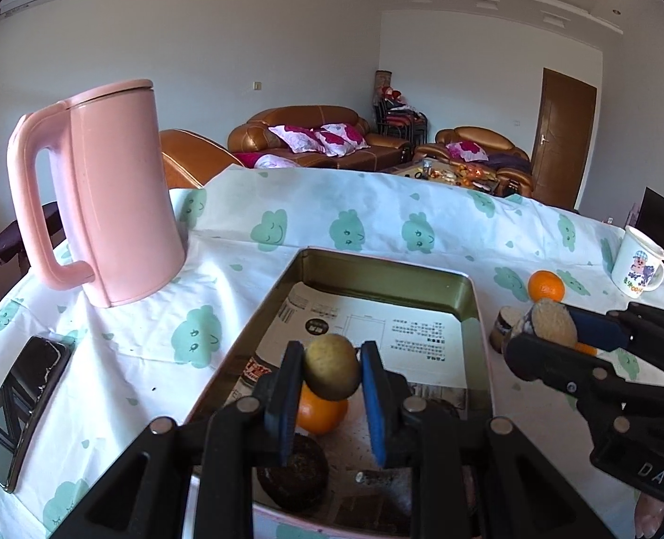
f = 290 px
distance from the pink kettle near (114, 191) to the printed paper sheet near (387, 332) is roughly 26.9 cm
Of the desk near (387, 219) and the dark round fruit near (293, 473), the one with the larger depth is the desk.
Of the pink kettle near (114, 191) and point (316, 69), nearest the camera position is the pink kettle near (114, 191).
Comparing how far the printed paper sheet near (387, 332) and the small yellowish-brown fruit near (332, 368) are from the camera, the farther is the printed paper sheet.
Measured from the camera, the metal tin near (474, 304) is 19.4 cm away.
